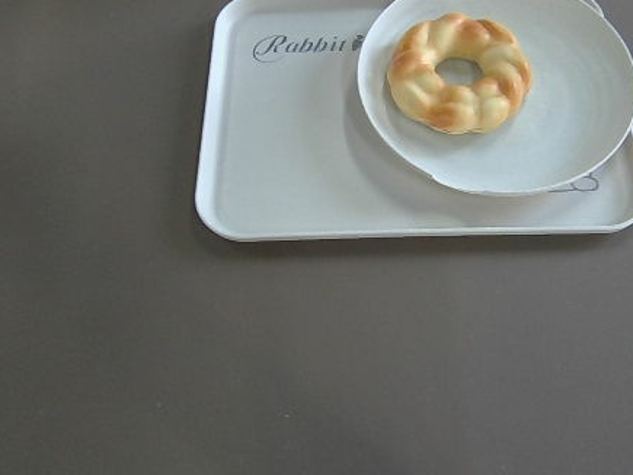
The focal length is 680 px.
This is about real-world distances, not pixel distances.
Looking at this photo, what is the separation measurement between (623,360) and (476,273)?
0.338ft

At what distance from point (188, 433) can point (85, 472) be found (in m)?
0.061

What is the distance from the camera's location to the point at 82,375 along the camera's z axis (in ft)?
1.415

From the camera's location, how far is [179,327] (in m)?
0.440

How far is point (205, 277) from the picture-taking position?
0.453 m

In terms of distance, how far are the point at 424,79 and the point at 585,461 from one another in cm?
26.8

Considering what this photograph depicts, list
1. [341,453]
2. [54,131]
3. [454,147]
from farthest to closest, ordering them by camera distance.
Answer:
[54,131]
[454,147]
[341,453]

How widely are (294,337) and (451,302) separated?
0.335 feet

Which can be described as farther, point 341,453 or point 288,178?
point 288,178

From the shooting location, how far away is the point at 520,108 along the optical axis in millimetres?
485

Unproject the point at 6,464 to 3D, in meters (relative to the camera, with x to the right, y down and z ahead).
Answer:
(-0.178, 0.130, 0.412)

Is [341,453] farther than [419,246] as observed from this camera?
No

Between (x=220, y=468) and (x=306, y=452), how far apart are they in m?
0.049

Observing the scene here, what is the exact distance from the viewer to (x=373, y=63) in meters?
0.500

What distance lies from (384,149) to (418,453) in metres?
0.209

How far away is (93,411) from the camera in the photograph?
42.1cm

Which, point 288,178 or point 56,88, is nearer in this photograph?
point 288,178

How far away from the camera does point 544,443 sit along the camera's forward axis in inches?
15.31

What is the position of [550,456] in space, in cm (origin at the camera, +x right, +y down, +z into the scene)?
(13.4, 12.5, 38.6)

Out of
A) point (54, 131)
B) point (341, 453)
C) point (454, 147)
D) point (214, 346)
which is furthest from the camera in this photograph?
point (54, 131)

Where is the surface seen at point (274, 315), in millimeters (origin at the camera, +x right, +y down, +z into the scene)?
(-26, 49, 438)

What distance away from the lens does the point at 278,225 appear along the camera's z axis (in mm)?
464

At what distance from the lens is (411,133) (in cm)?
48.3
